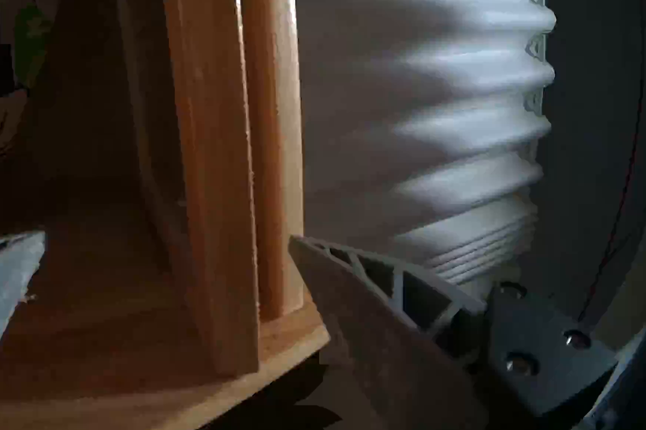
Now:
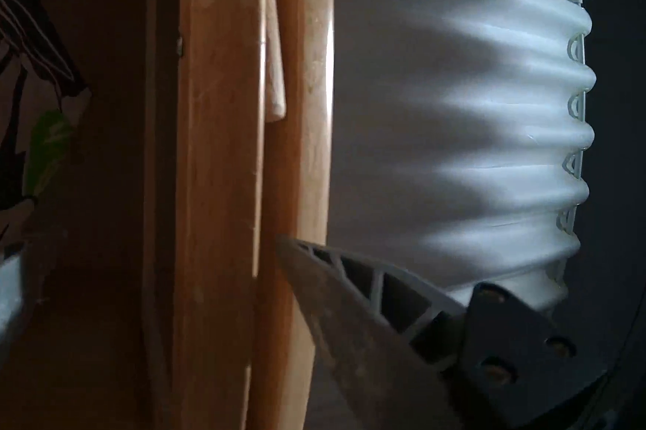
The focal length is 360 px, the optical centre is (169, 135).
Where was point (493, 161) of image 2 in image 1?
[458, 48]
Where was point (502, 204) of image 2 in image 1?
[468, 89]
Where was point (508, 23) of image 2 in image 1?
out of view
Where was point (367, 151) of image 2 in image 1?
[334, 48]
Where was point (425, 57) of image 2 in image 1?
out of view
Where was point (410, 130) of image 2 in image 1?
[374, 24]
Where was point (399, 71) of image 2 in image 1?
out of view
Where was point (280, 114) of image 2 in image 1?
out of view
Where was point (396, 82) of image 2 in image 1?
out of view
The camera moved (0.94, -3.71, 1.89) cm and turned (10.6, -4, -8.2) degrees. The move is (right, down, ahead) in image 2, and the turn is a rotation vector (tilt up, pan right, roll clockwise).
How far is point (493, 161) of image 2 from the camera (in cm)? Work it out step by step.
Same point in image 1: (458, 48)
Lens distortion: too large to triangulate
Estimated depth ≈ 108.4 cm
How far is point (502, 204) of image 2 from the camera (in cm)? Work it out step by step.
Same point in image 1: (468, 89)
Lens distortion: too large to triangulate
Estimated depth ≈ 110.7 cm
